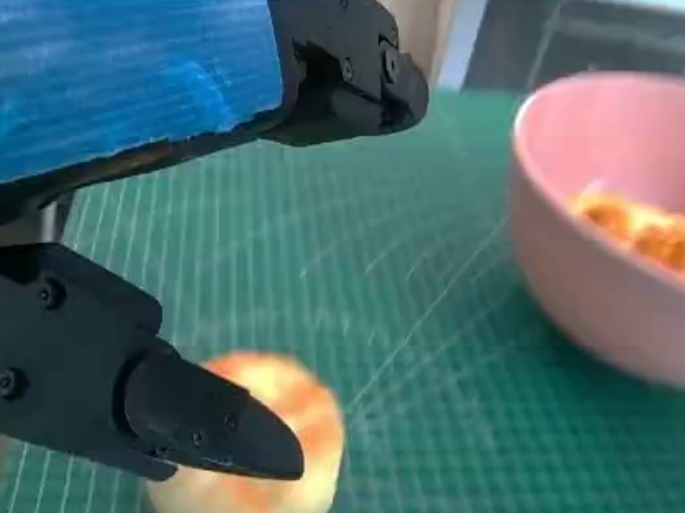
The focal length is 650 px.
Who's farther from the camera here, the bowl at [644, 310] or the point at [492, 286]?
Farther: the point at [492, 286]
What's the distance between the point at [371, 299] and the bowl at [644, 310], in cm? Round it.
Best guess: 14 cm.
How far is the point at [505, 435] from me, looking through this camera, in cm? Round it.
30 cm from the camera.
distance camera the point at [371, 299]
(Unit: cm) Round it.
Estimated at 35 cm.
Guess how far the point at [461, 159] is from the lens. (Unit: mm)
Maybe 477 mm.
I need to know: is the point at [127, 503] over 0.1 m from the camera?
Yes.
